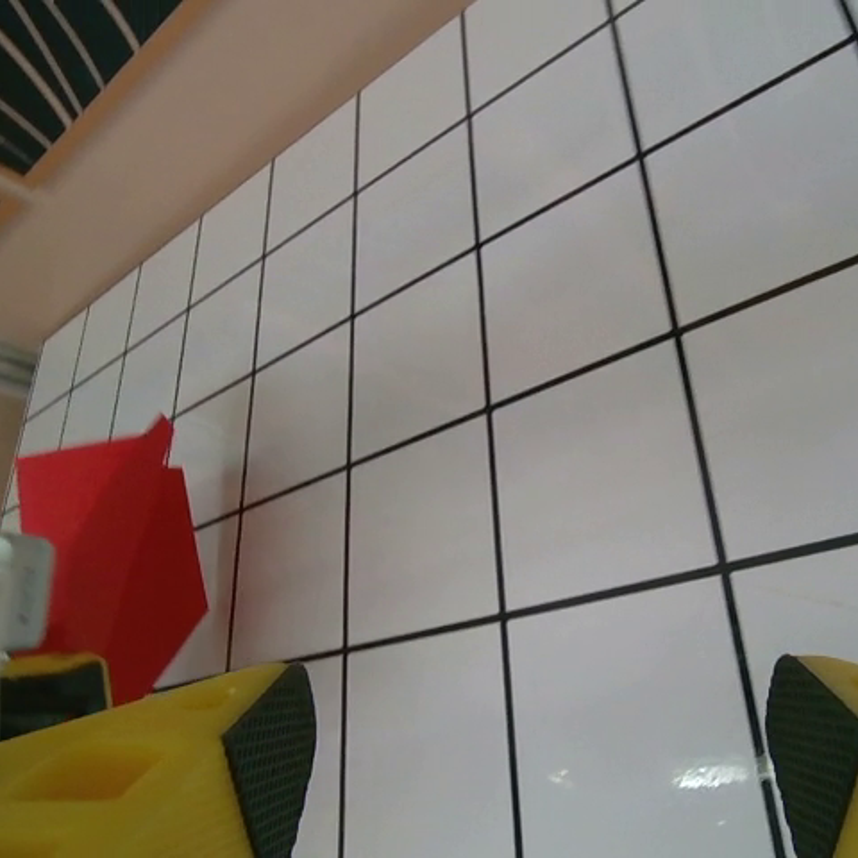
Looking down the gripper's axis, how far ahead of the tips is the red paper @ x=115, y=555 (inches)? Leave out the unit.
8.8
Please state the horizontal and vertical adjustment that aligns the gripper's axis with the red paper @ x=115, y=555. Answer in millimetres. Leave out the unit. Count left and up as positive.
(212, -141)
